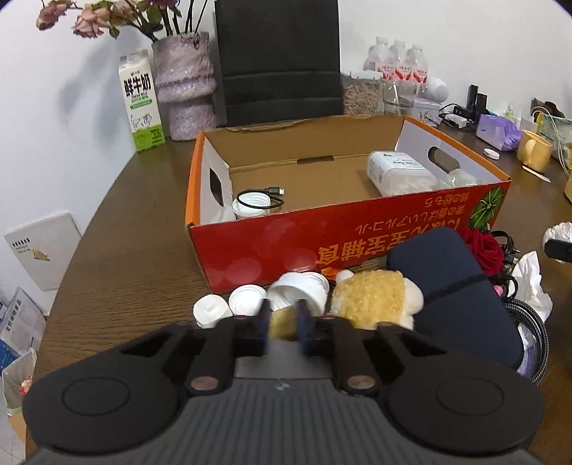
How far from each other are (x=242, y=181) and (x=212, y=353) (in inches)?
12.28

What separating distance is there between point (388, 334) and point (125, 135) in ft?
2.454

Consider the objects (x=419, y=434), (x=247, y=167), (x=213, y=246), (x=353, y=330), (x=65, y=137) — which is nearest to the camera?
(x=419, y=434)

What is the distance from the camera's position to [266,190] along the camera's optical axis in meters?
0.310

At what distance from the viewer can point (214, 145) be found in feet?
1.148

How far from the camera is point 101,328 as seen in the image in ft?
0.613

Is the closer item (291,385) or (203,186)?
(291,385)

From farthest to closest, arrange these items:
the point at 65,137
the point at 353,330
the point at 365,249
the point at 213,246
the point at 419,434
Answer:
the point at 65,137 > the point at 365,249 > the point at 213,246 > the point at 353,330 > the point at 419,434

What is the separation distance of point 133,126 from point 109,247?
0.362m

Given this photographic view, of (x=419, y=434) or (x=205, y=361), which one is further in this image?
(x=205, y=361)

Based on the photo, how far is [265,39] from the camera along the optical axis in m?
0.434

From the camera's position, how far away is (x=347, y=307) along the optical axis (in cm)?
14.3

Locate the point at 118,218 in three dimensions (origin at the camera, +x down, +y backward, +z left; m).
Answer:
(-0.028, -0.317, 0.227)

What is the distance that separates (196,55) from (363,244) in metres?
0.491

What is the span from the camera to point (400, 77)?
0.572m

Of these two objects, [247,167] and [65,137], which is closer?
[247,167]

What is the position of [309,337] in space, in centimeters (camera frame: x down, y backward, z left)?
(3.6, -9.2, -0.9)

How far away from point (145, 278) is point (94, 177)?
62.2cm

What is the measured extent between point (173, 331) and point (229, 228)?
0.094 m

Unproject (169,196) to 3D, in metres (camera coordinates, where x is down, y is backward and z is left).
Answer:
(-0.060, -0.350, 0.162)

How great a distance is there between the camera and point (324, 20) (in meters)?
0.414

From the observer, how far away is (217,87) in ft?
1.773

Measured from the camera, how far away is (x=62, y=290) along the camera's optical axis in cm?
21.8
